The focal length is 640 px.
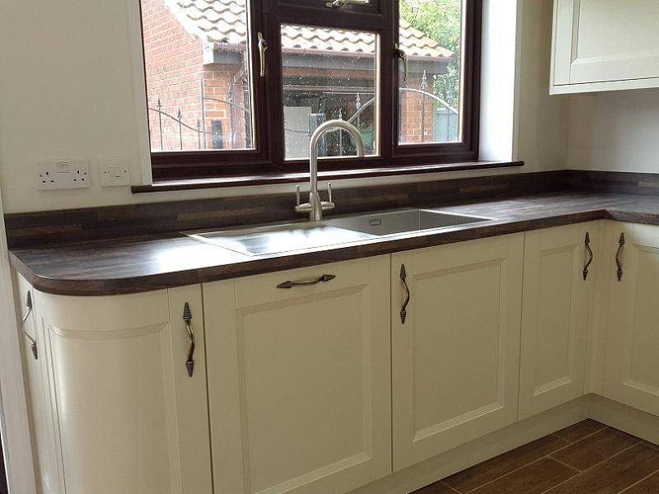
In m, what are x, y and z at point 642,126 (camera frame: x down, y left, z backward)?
(-0.54, -1.40, -2.88)

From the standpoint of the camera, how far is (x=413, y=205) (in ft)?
8.76

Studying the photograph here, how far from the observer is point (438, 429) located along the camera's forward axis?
83.5 inches

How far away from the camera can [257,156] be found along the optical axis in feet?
8.09

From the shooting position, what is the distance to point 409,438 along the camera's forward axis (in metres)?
2.05

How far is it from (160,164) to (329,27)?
2.96 feet

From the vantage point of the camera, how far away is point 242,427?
67.0 inches

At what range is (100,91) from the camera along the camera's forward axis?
76.3 inches

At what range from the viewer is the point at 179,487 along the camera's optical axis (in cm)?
162

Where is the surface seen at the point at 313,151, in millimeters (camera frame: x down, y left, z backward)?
(-324, 54, -2176)

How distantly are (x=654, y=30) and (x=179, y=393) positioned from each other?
2.15 meters

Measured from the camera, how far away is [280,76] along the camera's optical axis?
247 centimetres

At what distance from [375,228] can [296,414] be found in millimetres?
925

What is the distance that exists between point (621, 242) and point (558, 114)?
0.97m

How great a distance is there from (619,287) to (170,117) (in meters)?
1.78

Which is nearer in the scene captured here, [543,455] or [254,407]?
[254,407]

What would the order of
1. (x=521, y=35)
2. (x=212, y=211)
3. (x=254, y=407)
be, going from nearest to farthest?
(x=254, y=407), (x=212, y=211), (x=521, y=35)

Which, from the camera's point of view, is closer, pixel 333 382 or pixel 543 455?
pixel 333 382

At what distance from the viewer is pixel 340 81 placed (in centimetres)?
267

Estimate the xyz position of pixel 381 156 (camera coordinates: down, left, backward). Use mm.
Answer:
(-394, -226, -2787)

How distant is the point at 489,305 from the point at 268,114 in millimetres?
1087

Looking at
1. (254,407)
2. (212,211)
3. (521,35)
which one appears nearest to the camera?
(254,407)

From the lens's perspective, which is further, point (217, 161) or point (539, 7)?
point (539, 7)
